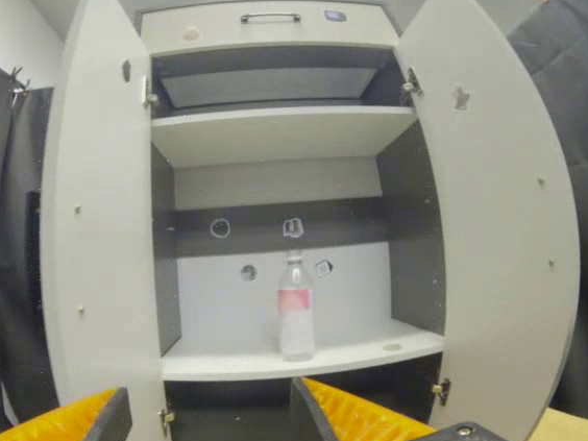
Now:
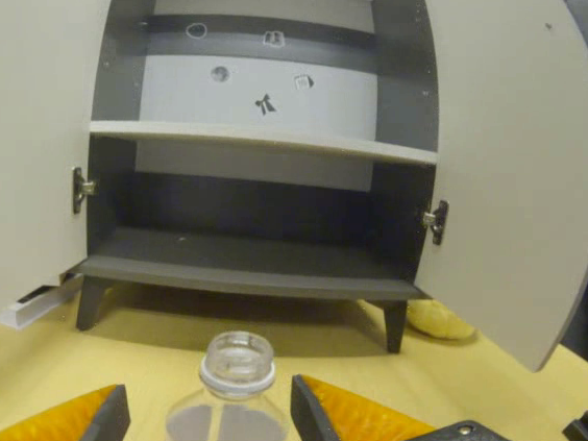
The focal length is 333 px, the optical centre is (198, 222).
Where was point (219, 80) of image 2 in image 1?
[248, 279]
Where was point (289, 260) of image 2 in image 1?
hidden
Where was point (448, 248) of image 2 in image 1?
[449, 406]
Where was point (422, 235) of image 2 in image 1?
[432, 398]
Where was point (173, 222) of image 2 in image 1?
[225, 403]
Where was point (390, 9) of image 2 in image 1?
[396, 180]
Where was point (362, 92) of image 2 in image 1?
[376, 266]
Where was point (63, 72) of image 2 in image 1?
[137, 341]
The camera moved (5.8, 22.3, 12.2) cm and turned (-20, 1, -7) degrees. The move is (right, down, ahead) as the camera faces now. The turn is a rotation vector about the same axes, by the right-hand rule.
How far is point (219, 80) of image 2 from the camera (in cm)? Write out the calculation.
Same point in image 1: (248, 279)
Lens distortion: too large to triangulate
Depth by eye ≈ 64.1 cm
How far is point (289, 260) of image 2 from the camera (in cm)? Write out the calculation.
Same point in image 1: hidden, so can't triangulate
Depth by eye ≈ 51.0 cm
